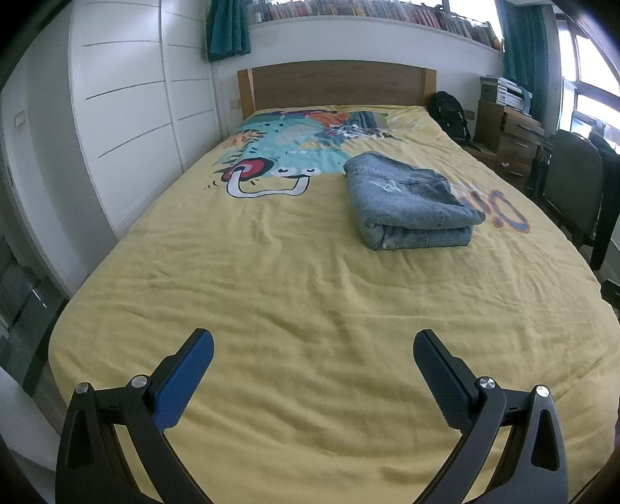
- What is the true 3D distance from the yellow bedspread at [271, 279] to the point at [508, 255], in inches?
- about 18.5 in
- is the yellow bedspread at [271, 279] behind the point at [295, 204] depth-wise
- no
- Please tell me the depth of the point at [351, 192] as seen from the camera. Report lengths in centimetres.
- about 44.2 cm
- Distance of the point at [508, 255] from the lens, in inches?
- about 14.3 in
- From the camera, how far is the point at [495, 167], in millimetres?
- about 1338 mm
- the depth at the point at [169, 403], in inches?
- about 2.5 in
